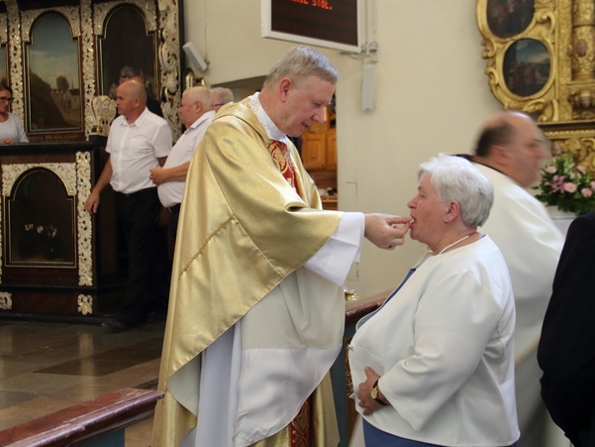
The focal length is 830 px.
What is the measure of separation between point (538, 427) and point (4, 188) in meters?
5.23

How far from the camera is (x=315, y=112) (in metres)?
2.85

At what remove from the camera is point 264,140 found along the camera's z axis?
290cm

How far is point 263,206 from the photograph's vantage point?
2.66 metres

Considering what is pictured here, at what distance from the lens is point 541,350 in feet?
6.26

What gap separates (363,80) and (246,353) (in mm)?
4862

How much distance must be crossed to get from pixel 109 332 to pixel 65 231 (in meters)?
1.05

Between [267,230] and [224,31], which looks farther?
[224,31]

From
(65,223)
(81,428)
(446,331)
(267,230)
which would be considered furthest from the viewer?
(65,223)

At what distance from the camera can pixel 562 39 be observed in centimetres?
642

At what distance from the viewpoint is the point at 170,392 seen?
2.76 m

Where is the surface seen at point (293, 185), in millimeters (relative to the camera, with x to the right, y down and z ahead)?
(-15, -138, 3058)

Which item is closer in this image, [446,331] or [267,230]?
[446,331]

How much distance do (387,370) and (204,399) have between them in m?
0.76

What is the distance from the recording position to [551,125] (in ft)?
21.2

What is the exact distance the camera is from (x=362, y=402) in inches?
91.6

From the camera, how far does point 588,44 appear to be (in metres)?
6.30

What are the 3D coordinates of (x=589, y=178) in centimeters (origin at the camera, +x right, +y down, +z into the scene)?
(211, -32, 609)

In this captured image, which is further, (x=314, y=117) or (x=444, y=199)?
(x=314, y=117)

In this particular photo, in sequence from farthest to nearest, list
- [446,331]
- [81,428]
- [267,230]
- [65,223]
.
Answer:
1. [65,223]
2. [267,230]
3. [446,331]
4. [81,428]

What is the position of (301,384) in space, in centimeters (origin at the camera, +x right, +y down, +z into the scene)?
(1, 53, 277)

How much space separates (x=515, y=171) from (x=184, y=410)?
1419mm

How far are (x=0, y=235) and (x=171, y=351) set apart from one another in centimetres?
469
